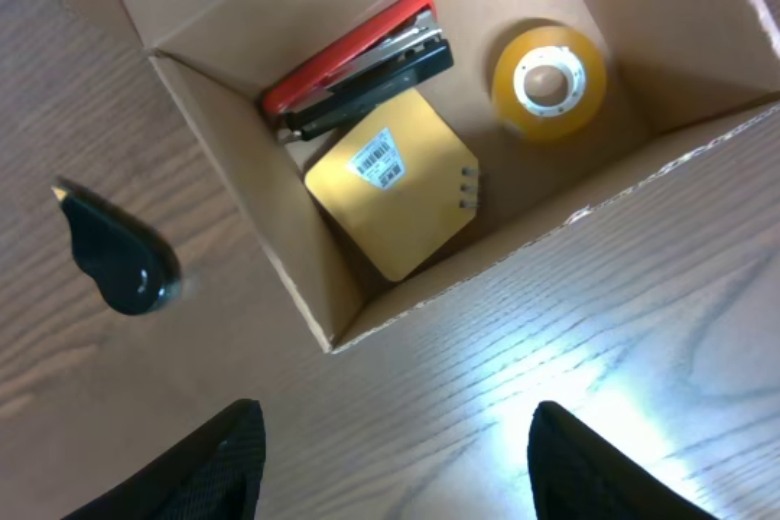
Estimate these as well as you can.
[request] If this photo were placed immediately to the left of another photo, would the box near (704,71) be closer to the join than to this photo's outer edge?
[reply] yes
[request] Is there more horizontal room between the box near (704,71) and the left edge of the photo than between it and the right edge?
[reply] yes
